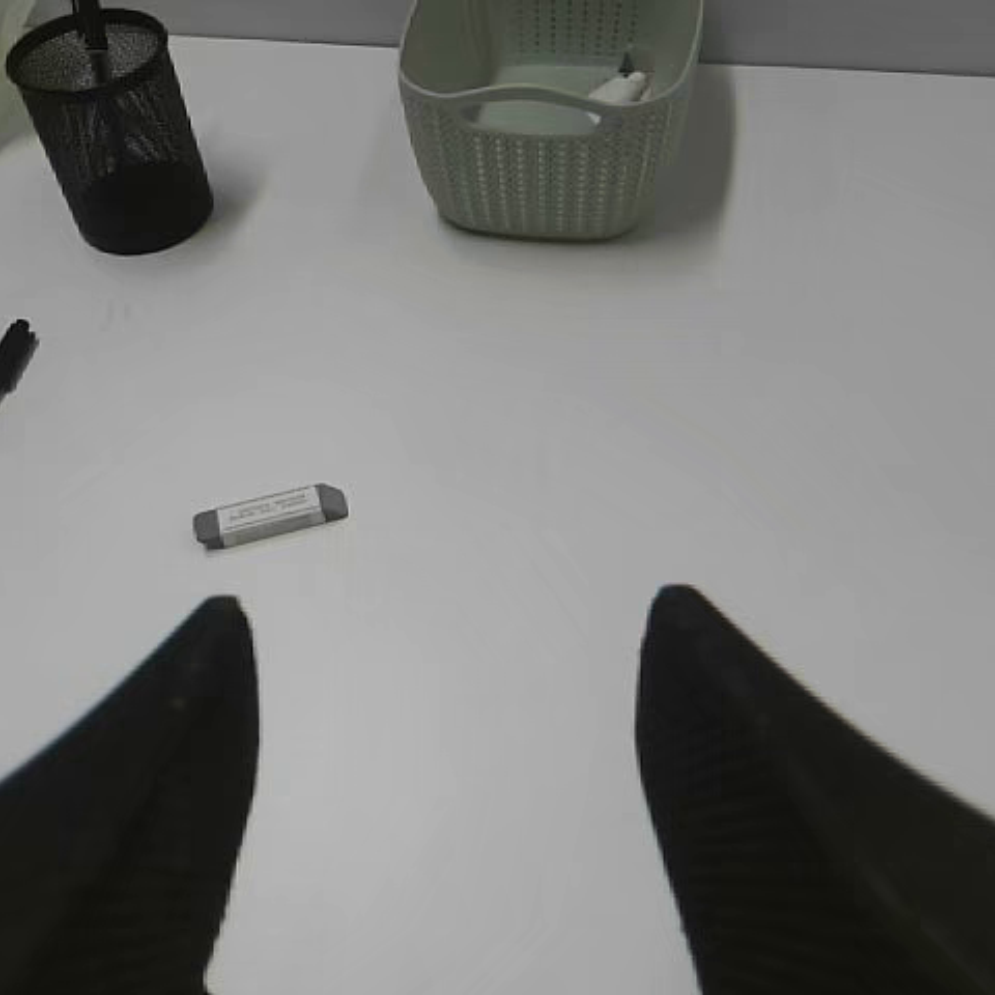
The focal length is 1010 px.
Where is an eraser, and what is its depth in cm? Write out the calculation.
Location: (297, 508)
Edge pixels: (195, 535), (346, 497)
Size in pixels = sqrt((346 - 195)^2 + (535 - 497)^2) = 156 px
True size: about 6.5 cm
Distance = focal length * true size / size in pixels = 1010 * 6.5 / 156 = 42.1 cm
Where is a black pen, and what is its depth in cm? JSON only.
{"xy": [7, 363], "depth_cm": 50.8}
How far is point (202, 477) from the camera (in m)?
0.46
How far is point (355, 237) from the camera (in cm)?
56.6
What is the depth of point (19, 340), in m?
0.52
